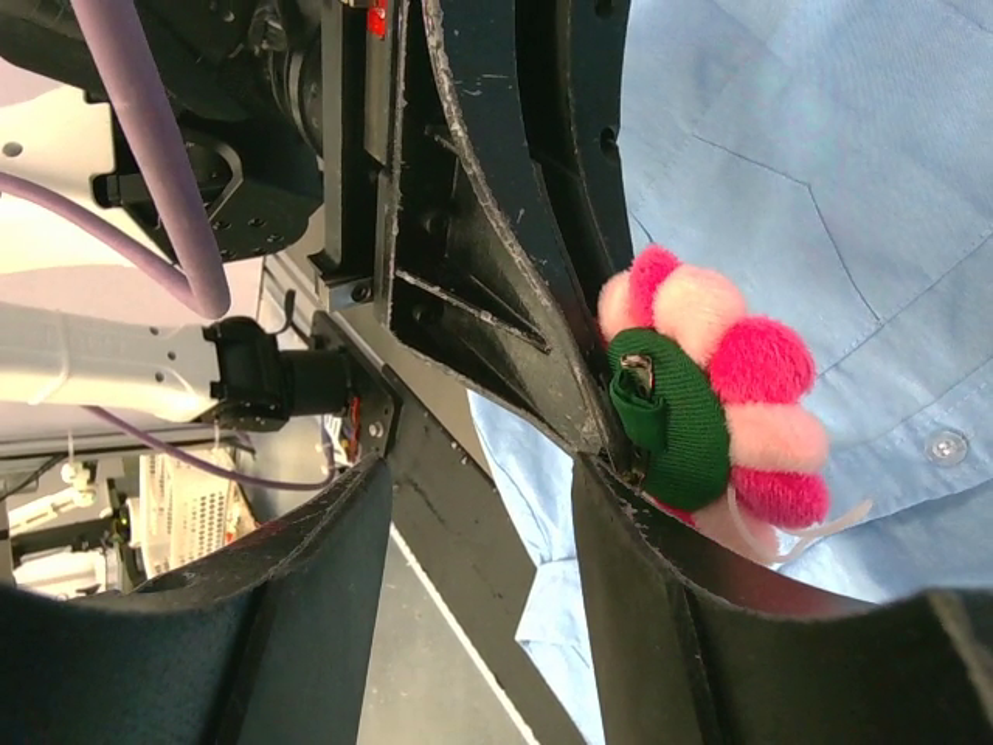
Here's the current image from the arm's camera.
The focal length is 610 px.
- whats the distance to the cloth at 809,138 from the gripper fingers
A. 11.6 cm
B. 48.7 cm
C. 18.7 cm
D. 30.1 cm
- C
